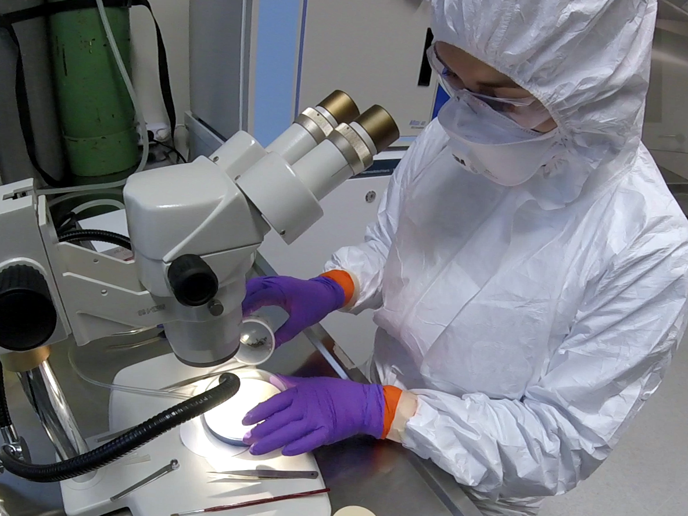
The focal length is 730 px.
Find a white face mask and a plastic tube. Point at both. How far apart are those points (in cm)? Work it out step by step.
White face mask: pixel (495, 143), depth: about 86.8 cm
Plastic tube: pixel (122, 387), depth: about 88.4 cm
Gap across the image: about 53.3 cm
Depth gap = 88.4 - 86.8 = 1.6 cm
Straight-line distance = sqrt(gap across the image^2 + depth gap^2) = sqrt(53.3^2 + 1.6^2) = 53.3 cm
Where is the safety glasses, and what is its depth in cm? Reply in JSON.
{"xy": [505, 107], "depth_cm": 86.0}
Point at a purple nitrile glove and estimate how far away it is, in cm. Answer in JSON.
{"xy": [314, 415], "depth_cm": 86.8}
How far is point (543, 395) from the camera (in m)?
0.898
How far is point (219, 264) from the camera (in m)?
0.691
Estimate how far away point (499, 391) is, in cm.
95.0
